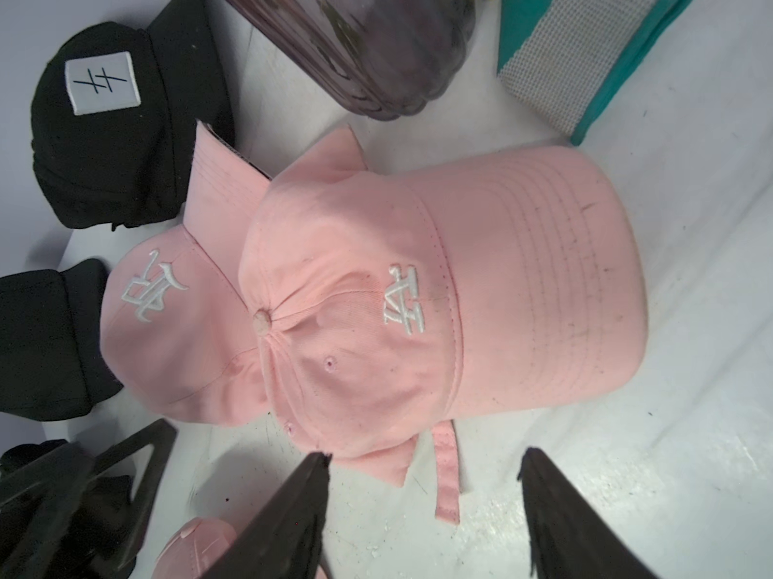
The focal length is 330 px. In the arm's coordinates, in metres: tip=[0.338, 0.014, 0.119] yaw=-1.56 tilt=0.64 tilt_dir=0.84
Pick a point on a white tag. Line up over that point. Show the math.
White tag: pixel (100, 77)
Spot straight below the gripper: (490, 395)
Error right in the picture ≈ -0.338 m
Error up in the picture ≈ 0.206 m
Picture right, in the arm's axes = (cos(yaw), sin(yaw)) = (cos(-1.56), sin(-1.56)) = (0.011, -1.000)
Picture up, in the arm's axes = (-sin(yaw), cos(yaw)) = (1.000, 0.011)
Move = error right · picture right + error up · picture up = -0.338 · (0.011, -1.000) + 0.206 · (1.000, 0.011) = (0.202, 0.340) m
Goal = tip + move = (0.338, 0.014) + (0.202, 0.340) = (0.540, 0.354) m
Length of the move = √(0.202² + 0.340²) = 0.395 m
Lined up before the move (within 0.02 m)? 0.395 ≥ 0.02, so no
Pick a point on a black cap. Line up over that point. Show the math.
Black cap: pixel (113, 155)
Spot straight below the gripper: (490, 395)
Error right in the picture ≈ -0.333 m
Error up in the picture ≈ 0.146 m
Picture right, in the arm's axes = (cos(yaw), sin(yaw)) = (cos(-1.56), sin(-1.56)) = (0.011, -1.000)
Picture up, in the arm's axes = (-sin(yaw), cos(yaw)) = (1.000, 0.011)
Move = error right · picture right + error up · picture up = -0.333 · (0.011, -1.000) + 0.146 · (1.000, 0.011) = (0.142, 0.335) m
Goal = tip + move = (0.338, 0.014) + (0.142, 0.335) = (0.480, 0.349) m
Length of the move = √(0.142² + 0.335²) = 0.364 m
Lined up before the move (within 0.02 m)? 0.364 ≥ 0.02, so no
